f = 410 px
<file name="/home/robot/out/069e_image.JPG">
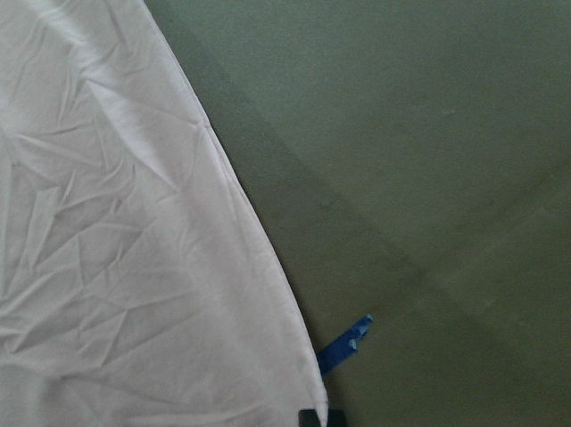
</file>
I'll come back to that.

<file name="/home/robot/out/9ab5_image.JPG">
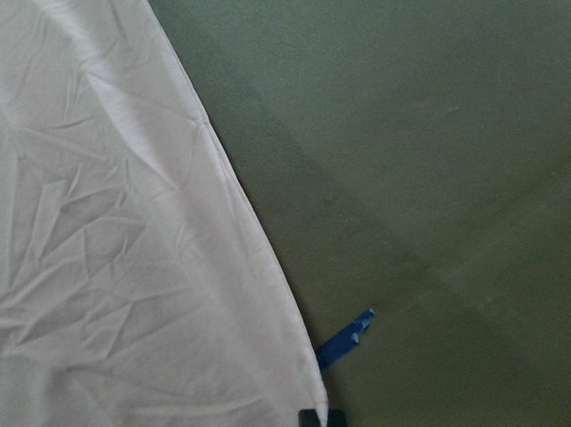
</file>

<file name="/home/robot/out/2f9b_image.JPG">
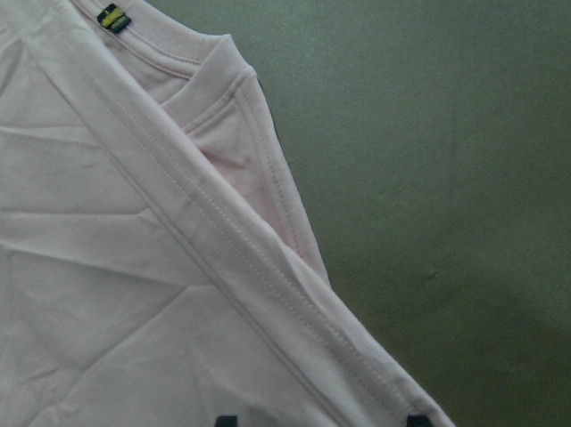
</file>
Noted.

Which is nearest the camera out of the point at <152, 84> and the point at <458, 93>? the point at <458, 93>
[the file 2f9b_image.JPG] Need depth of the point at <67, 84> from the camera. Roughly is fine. ~20 cm
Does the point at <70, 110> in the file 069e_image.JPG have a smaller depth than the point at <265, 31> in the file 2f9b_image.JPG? no
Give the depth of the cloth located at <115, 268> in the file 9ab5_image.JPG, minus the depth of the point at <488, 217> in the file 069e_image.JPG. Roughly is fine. 3 cm
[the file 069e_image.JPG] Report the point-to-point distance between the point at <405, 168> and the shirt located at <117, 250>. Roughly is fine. ~15 cm
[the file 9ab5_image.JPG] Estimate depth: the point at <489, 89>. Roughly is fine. ~20 cm
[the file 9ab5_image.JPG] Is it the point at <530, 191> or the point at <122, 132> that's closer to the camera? the point at <530, 191>
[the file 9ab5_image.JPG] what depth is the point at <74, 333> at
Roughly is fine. ~22 cm
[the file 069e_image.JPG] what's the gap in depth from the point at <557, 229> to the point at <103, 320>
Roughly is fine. ~3 cm
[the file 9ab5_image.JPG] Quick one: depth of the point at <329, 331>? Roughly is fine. ~20 cm
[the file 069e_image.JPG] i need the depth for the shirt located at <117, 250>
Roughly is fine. ~22 cm
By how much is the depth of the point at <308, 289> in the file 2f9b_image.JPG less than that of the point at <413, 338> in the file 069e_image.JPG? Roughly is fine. 3 cm
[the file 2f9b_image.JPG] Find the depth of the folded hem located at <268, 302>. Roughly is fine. ~16 cm
